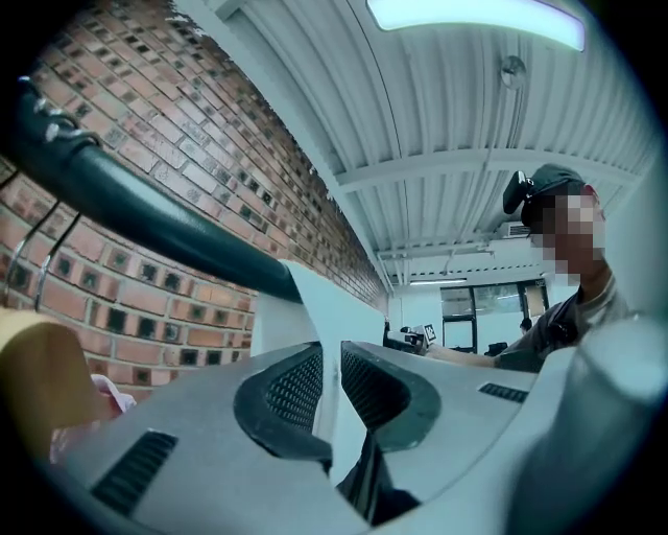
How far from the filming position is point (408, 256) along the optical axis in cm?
245.6

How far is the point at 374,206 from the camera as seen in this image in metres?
1.887

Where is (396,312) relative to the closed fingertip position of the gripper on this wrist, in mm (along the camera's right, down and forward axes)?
(1600, 1171, 3669)

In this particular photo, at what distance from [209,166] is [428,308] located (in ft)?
14.477

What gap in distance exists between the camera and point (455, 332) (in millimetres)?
3276

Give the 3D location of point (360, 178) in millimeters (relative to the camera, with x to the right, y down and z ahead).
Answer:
(257, -817, 1357)

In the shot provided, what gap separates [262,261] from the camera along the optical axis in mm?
90

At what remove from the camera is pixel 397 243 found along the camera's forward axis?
2.554 metres

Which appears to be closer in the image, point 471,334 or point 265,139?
point 265,139

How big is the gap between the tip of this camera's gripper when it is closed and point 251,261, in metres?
0.082

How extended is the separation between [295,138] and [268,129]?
233mm

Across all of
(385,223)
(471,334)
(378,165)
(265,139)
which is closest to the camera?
(265,139)

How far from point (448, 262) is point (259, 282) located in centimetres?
327.9

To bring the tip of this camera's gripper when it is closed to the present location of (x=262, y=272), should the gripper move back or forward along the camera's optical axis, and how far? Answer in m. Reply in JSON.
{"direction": "back", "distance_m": 0.021}

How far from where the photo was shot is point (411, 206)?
5.869ft

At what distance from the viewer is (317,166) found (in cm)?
100.6

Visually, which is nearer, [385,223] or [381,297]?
[385,223]

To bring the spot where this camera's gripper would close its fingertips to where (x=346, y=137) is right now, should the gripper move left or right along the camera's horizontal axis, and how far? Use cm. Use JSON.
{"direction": "right", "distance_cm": 10.2}

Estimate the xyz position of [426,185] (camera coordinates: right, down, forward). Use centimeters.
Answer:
(100.8, -86.3, 145.4)

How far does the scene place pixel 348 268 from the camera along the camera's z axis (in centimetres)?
140.7

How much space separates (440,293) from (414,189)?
3.195 meters

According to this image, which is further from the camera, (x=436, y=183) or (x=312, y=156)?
(x=436, y=183)

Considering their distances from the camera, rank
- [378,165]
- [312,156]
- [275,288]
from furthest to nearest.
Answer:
[378,165], [312,156], [275,288]

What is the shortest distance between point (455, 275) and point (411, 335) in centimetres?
431.0

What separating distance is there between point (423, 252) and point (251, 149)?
2693mm

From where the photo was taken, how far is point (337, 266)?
46.98 inches

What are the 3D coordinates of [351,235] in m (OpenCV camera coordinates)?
(0.182, -0.300, 1.569)
